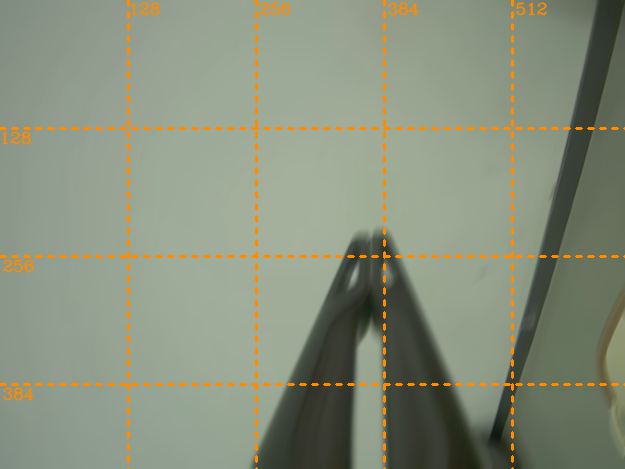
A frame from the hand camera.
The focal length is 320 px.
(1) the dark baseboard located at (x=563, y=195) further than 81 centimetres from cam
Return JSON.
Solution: {"estimate": false}
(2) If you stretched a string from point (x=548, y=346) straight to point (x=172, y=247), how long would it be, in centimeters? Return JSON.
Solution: {"estimate_cm": 89.9}
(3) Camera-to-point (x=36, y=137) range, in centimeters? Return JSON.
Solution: {"estimate_cm": 53.5}
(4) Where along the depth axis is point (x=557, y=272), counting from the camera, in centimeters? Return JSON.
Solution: {"estimate_cm": 67.2}
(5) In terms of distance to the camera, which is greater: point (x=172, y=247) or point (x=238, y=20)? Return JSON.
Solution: {"estimate": "point (x=172, y=247)"}
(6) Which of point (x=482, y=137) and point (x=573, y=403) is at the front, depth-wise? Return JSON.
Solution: {"estimate": "point (x=482, y=137)"}
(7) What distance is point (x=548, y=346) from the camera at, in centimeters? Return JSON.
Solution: {"estimate_cm": 74.0}
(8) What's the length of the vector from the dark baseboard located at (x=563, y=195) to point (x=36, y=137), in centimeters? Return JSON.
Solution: {"estimate_cm": 92.9}
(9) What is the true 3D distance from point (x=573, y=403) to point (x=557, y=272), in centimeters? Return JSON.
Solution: {"estimate_cm": 30.8}
